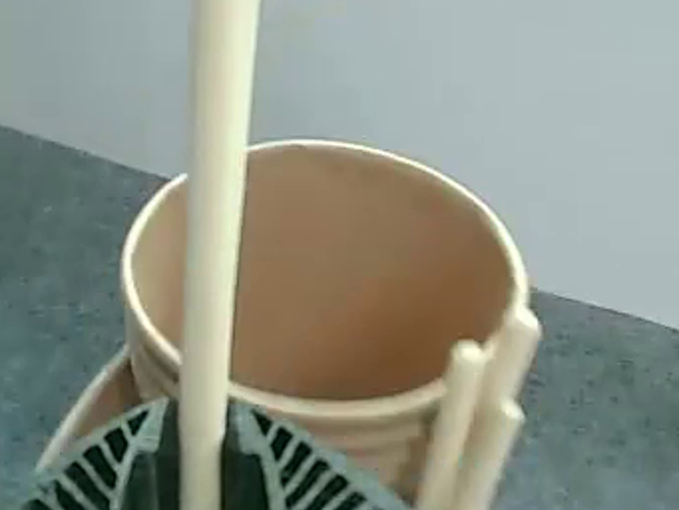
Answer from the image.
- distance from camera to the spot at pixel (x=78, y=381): 0.368 m.
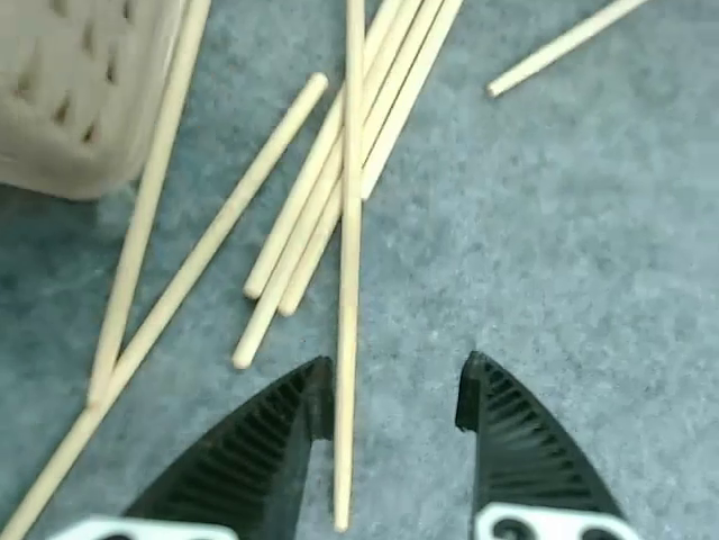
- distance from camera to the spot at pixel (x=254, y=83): 0.158 m.
